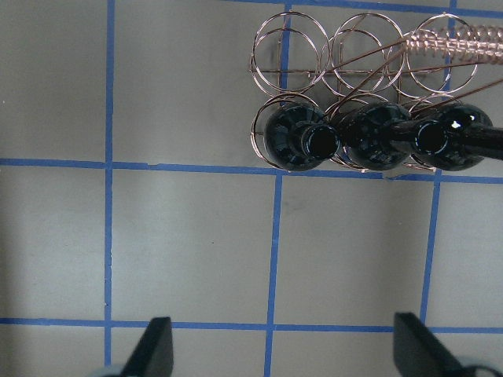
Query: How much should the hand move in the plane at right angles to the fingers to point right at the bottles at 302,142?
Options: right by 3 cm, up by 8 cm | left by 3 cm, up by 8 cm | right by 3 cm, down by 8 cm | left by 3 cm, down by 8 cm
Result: right by 3 cm, up by 8 cm
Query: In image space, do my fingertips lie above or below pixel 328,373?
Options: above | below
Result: above
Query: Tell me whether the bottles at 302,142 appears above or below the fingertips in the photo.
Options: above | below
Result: above
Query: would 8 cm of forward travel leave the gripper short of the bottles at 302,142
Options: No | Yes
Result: Yes
